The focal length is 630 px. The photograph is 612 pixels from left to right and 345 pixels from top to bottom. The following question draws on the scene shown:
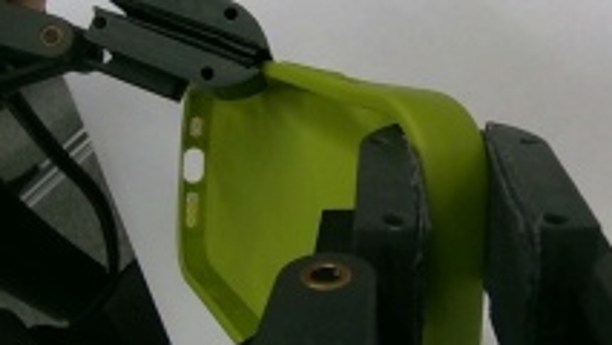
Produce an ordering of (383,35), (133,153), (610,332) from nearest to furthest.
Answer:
(610,332), (383,35), (133,153)

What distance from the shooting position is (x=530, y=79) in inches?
9.19

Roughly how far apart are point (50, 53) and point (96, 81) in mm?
222

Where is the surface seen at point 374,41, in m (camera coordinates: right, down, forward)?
(0.032, -0.060, 0.284)

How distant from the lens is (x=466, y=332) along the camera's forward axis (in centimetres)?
9.2

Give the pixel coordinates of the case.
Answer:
[277, 182]

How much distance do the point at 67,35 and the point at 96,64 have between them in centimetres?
1.0

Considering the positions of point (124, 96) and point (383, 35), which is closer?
point (383, 35)

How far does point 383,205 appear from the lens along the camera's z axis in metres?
0.08

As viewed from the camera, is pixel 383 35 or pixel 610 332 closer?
pixel 610 332

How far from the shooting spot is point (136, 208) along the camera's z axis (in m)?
0.31

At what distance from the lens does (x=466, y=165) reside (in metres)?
0.09

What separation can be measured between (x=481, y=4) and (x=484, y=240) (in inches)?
7.75

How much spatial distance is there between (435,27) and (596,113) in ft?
0.28

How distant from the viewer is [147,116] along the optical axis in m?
0.34

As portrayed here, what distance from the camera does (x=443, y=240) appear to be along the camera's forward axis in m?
0.09

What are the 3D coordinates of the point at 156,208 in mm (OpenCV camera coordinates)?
(-68, 16, 304)

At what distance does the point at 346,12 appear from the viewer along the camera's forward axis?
30.2cm
